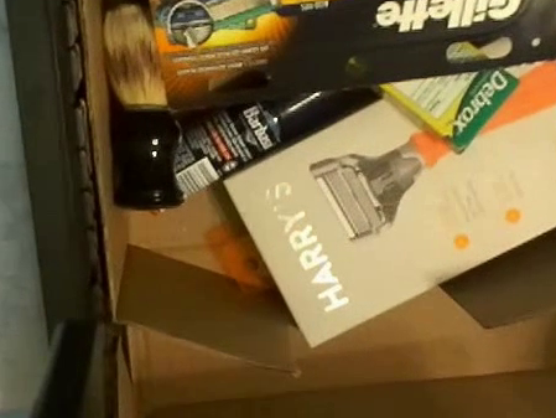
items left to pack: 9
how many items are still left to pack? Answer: there are 9 items left to pack.
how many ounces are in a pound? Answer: 16 ounces
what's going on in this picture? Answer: it's a view down into an open cardboard box holding some packaged grooming products and a brush.
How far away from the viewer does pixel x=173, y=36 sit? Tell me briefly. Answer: It's 46.0 cm away.
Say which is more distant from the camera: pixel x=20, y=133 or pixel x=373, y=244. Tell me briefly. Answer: Pixel x=373, y=244 lies farther out.
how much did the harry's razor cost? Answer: i can't tell what it cost from the photo.
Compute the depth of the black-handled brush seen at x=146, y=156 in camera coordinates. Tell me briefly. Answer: Roughly 47.4 cm from the viewpoint.
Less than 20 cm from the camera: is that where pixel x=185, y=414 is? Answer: no
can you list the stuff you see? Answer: there's a gillette package, a harry's box, a debrox box, a black can or bottle, and a brush with a black handle, all in a cardboard box.
